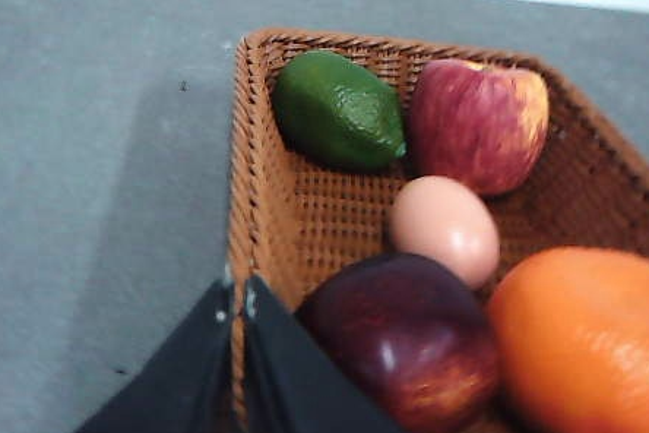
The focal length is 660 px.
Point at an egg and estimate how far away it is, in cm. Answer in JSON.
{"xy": [445, 228], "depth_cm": 28.2}
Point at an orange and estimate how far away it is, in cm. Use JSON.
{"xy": [600, 351], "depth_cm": 20.7}
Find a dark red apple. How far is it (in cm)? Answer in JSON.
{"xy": [407, 340], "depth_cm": 20.1}
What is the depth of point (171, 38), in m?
0.547
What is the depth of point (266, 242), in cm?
24.3
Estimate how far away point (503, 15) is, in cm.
68.6
